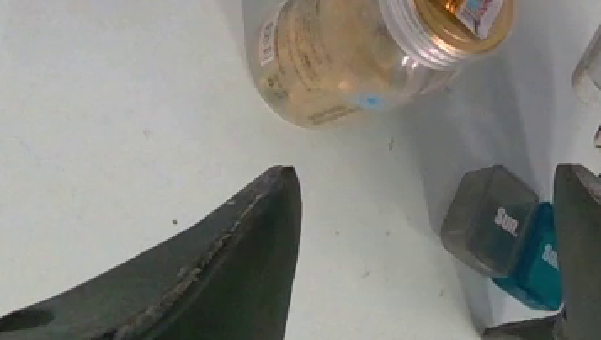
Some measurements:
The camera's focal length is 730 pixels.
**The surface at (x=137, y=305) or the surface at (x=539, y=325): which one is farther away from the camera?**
the surface at (x=539, y=325)

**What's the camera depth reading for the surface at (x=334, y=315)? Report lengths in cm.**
26.9 cm

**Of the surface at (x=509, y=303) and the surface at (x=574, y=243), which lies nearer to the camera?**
the surface at (x=574, y=243)

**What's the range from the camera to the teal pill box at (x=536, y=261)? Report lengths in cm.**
27.9 cm

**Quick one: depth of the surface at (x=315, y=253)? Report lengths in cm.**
26.8 cm

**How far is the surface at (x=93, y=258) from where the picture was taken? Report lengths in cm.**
23.6 cm

